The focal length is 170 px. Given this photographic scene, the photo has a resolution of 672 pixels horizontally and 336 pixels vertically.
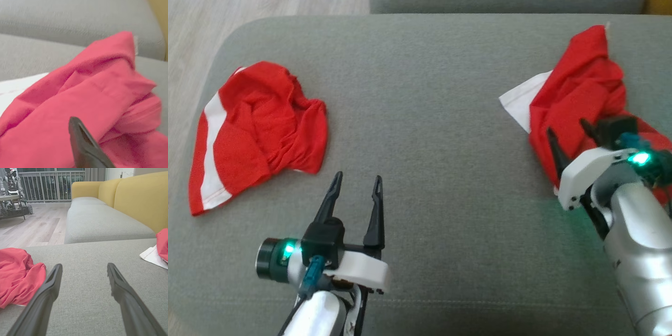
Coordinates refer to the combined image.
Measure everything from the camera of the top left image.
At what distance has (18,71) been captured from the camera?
233mm

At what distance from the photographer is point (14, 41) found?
0.981 ft

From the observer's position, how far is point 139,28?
516 mm

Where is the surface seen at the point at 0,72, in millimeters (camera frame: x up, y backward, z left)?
(19, -226, 114)

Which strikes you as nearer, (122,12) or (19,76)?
(19,76)

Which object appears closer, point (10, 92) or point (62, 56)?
point (10, 92)

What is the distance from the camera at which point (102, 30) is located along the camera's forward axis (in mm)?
495

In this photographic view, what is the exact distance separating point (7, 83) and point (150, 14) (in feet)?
1.592

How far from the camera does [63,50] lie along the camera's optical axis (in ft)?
0.989

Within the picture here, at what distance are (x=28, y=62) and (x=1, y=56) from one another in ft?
0.150

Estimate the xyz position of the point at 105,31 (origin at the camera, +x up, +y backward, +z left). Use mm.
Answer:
(131, -494, -50)

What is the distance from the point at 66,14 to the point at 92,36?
9.4 centimetres

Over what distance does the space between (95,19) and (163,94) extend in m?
0.311

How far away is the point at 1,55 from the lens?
25.9cm

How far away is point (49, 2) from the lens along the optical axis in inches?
20.37

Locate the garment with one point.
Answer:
(79, 107)

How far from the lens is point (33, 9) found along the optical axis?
49.4cm

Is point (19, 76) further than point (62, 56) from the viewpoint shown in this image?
No
